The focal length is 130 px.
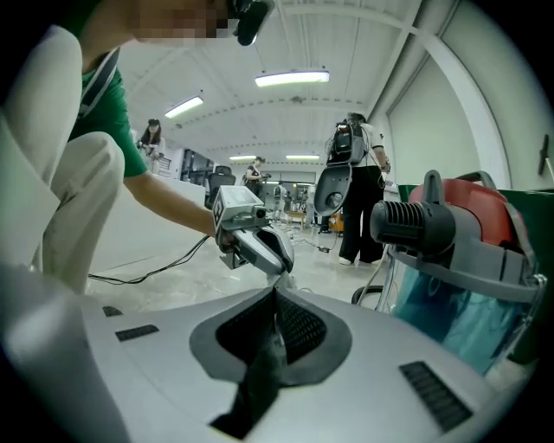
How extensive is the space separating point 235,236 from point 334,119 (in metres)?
3.92

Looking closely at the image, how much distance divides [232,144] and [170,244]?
463.1 centimetres

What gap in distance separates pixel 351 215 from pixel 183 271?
4.189 ft

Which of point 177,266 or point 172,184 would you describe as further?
point 172,184

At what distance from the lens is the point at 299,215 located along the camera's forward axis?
308.8 centimetres

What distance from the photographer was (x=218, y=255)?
96.3 centimetres

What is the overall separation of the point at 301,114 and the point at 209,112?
2.37 metres

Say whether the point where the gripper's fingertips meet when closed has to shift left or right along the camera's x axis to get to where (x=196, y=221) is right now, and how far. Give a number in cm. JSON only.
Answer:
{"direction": "left", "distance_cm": 19.3}

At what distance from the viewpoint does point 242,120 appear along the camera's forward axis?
2.98 meters

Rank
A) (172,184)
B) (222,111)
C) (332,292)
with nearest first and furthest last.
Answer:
(332,292), (172,184), (222,111)

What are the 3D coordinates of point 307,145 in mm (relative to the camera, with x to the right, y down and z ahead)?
(1093, -2728, 4064)

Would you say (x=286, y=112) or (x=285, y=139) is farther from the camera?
(x=285, y=139)

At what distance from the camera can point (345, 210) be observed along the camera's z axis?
1.05 meters

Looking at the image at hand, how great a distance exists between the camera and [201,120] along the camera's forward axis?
282.2 cm

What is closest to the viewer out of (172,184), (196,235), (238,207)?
(238,207)

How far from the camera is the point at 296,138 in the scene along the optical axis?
12.144 ft

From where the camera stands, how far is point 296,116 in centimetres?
272.5

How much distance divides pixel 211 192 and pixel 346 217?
2.19m

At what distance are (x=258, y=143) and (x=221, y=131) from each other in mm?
1320

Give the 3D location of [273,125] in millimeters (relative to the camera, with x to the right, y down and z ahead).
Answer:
(-61, -2807, 3203)

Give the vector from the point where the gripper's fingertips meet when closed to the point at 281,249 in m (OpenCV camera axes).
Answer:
(0.016, -0.015, 0.090)

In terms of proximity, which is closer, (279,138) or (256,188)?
(256,188)

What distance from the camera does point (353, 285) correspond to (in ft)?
2.12

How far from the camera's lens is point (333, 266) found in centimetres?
95.8

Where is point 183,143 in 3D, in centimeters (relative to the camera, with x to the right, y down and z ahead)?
(-345.0, -305.1, 383.5)

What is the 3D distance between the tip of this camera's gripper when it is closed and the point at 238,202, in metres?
0.17

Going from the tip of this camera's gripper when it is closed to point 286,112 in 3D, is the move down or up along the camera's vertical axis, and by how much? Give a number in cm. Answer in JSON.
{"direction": "up", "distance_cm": 279.9}
